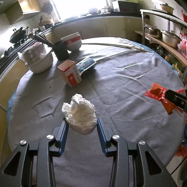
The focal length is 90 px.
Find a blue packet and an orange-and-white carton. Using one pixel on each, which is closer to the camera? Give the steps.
Blue packet: pixel (86, 64), depth: about 31.9 cm
Orange-and-white carton: pixel (70, 73), depth: about 27.8 cm
Compare the depths: 27.8 < 31.9
Closer: orange-and-white carton
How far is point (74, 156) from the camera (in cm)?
18.2
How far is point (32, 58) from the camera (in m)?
0.38
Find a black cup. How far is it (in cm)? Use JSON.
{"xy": [60, 51], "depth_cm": 43.6}
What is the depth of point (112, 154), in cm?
6.5
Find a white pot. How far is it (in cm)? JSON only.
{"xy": [38, 62], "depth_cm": 38.7}
